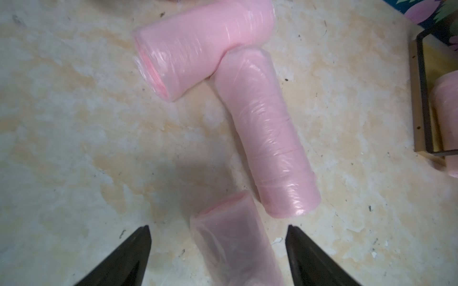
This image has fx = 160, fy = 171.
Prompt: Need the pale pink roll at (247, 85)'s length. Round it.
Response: About 14 cm

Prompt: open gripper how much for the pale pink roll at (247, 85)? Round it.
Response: About 5 cm

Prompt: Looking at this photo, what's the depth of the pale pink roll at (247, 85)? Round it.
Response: About 14 cm

